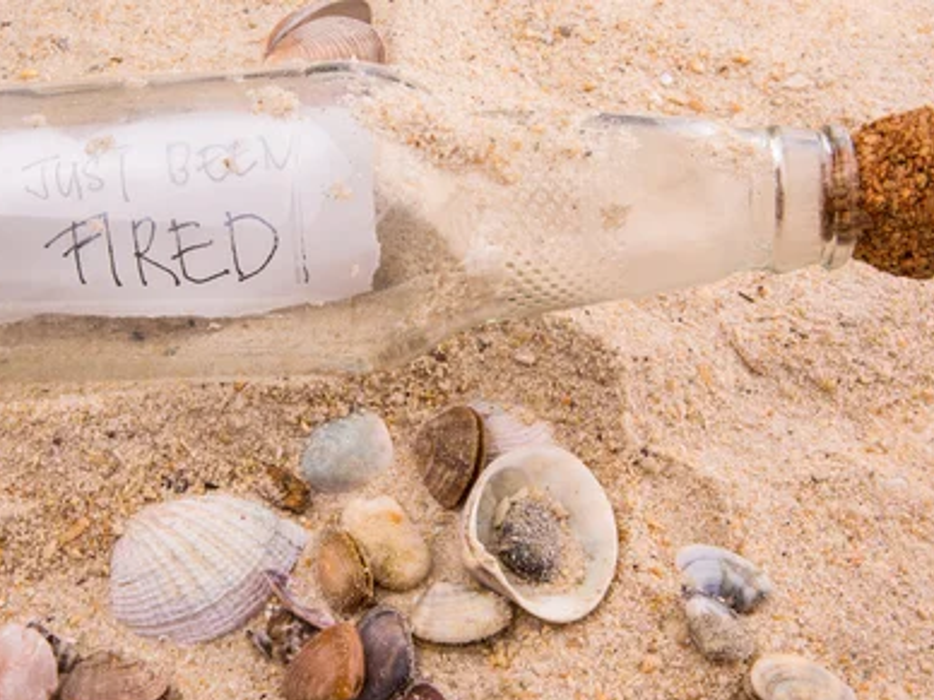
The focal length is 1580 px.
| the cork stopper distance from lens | 286 mm |
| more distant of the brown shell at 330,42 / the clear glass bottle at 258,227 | the brown shell |
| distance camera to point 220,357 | 329 mm |
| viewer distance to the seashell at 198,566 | 305 mm |
